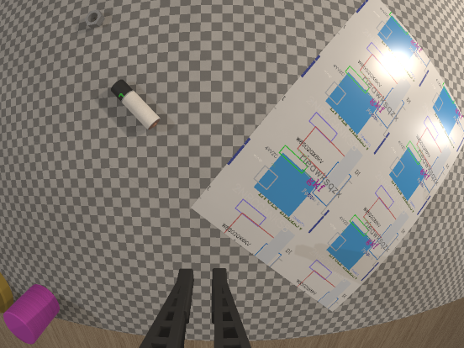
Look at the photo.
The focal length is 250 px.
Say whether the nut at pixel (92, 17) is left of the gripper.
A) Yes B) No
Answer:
A) Yes
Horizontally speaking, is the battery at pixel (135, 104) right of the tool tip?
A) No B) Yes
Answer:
A) No
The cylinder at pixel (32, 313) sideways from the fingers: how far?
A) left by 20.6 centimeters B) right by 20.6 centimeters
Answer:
A) left by 20.6 centimeters
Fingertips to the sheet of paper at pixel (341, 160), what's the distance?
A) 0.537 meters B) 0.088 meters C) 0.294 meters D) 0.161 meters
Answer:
D) 0.161 meters
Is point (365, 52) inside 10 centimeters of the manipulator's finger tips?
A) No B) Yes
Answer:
A) No
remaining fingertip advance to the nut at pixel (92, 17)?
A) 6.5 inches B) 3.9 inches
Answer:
B) 3.9 inches
